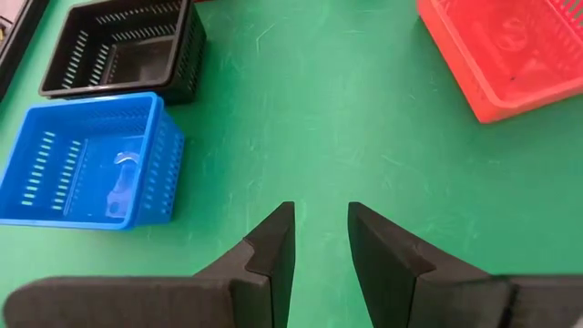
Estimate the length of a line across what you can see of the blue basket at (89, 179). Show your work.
Physical size: about 15.2 cm
Opposite edges: (9, 161), (180, 161)
Size in pixels = 180 - 9 = 171 px
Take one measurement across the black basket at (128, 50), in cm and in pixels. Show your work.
Physical size: about 15.3 cm
Opposite edges: (55, 46), (201, 52)
Size in pixels = sqrt((201 - 55)^2 + (52 - 46)^2) = 146 px
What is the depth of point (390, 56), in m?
0.268
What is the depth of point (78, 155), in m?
0.318
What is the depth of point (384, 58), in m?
0.269
